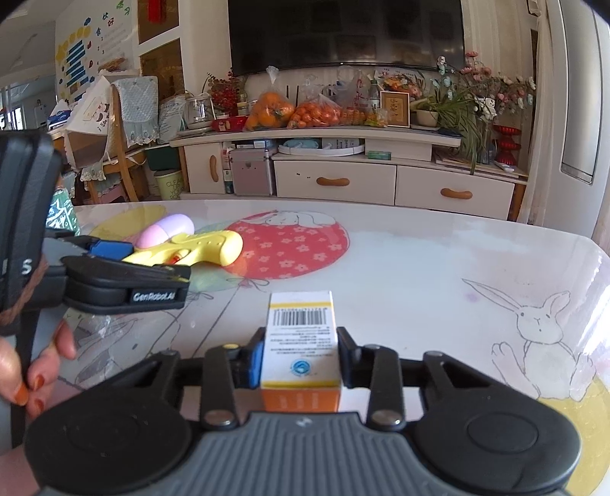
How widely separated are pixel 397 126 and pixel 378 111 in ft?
0.45

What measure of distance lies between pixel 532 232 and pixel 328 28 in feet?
5.23

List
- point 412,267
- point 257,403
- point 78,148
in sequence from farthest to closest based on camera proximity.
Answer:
1. point 78,148
2. point 412,267
3. point 257,403

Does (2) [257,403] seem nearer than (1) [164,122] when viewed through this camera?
Yes

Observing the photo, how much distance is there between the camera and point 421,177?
1278mm

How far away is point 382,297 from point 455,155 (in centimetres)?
148.3

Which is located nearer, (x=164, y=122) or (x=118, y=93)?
(x=118, y=93)

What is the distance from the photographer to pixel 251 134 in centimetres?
136.9

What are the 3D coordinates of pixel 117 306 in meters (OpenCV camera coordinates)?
(-0.104, 0.022, 0.132)

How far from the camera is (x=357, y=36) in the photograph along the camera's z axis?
1.16 meters

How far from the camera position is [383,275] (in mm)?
219

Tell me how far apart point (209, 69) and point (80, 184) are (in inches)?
44.95

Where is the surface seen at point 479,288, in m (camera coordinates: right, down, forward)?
(0.140, 0.017, 0.194)

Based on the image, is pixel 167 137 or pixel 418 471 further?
pixel 167 137

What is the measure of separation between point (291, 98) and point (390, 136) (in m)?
0.66

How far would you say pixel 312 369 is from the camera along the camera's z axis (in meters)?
0.10

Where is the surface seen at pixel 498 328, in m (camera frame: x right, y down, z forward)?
(0.134, 0.042, 0.157)

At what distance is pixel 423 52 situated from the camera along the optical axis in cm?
111.8

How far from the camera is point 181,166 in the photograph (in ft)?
5.31

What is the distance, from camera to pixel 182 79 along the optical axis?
1.58m

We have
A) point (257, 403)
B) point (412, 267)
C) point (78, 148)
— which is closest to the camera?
point (257, 403)

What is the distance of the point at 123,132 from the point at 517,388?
77.01 inches

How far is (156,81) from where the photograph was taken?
1.49m
